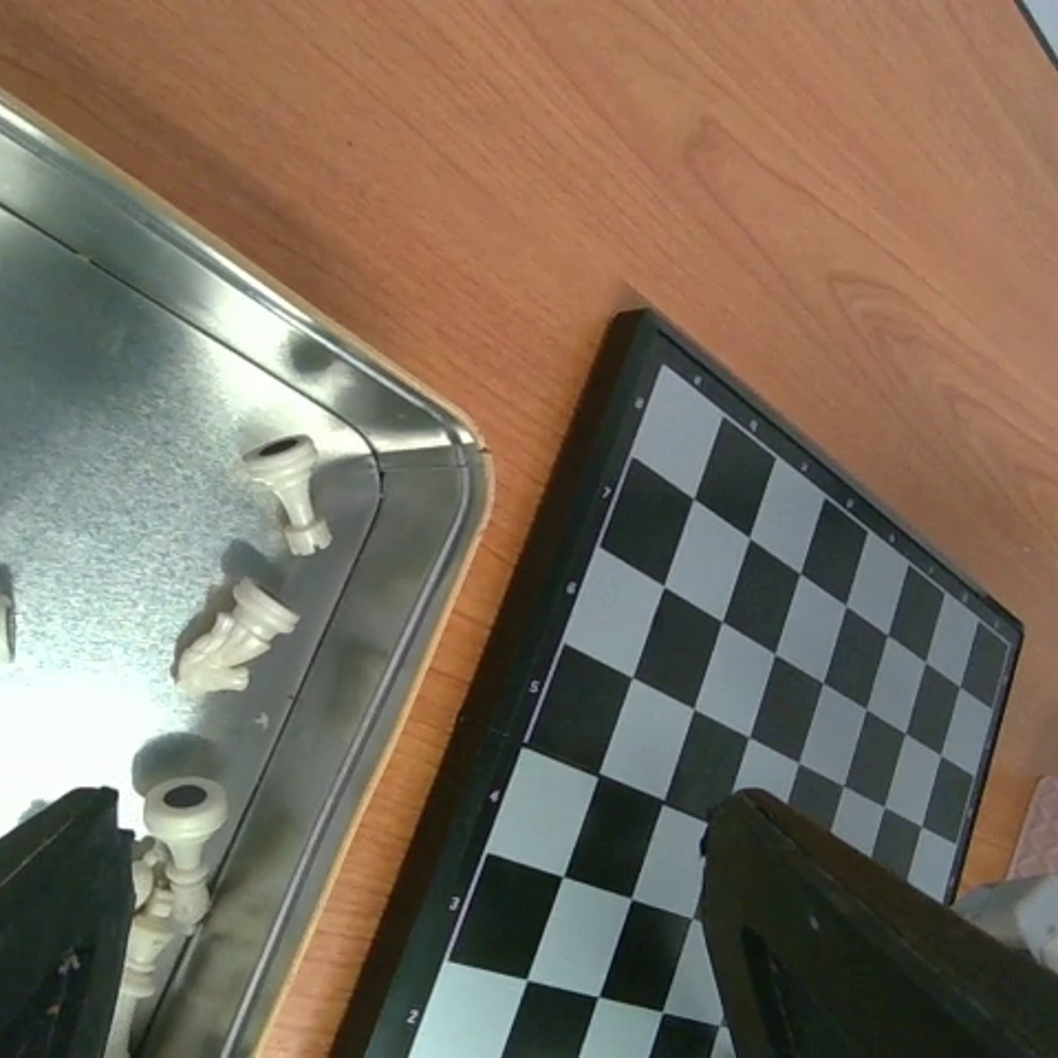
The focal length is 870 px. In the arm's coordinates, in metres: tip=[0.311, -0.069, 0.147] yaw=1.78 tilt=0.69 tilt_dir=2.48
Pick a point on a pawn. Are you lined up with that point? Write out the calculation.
Pawn: at (285, 463)
Going straight down, the gripper lands at: (127, 675)
Error right in the picture ≈ 0.033 m
Error up in the picture ≈ 0.050 m
Picture right, in the arm's axes = (cos(yaw), sin(yaw)) = (cos(1.78), sin(1.78)) = (-0.208, 0.978)
Picture up, in the arm's axes = (-sin(yaw), cos(yaw)) = (-0.978, -0.208)
Move = error right × picture right + error up × picture up = 0.033 × (-0.208, 0.978) + 0.050 × (-0.978, -0.208) = (-0.056, 0.022) m
Target = tip + move = (0.311, -0.069) + (-0.056, 0.022) = (0.255, -0.047) m
Length of the move = √((-0.056)² + 0.022²) = 0.060 m
Lined up (within 0.02 m)? 0.060 ≥ 0.02, so no
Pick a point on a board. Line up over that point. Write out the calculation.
Board: at (719, 627)
Going straight down, the gripper lands at: (127, 675)
Error right in the picture ≈ 0.193 m
Error up in the picture ≈ 0.001 m
Picture right, in the arm's axes = (cos(yaw), sin(yaw)) = (cos(1.78), sin(1.78)) = (-0.208, 0.978)
Picture up, in the arm's axes = (-sin(yaw), cos(yaw)) = (-0.978, -0.208)
Move = error right × picture right + error up × picture up = 0.193 × (-0.208, 0.978) + 0.001 × (-0.978, -0.208) = (-0.041, 0.189) m
Target = tip + move = (0.311, -0.069) + (-0.041, 0.189) = (0.270, 0.120) m
Length of the move = √((-0.041)² + 0.189²) = 0.193 m
Lined up to begin with (within 0.02 m)? 0.193 ≥ 0.02, so no
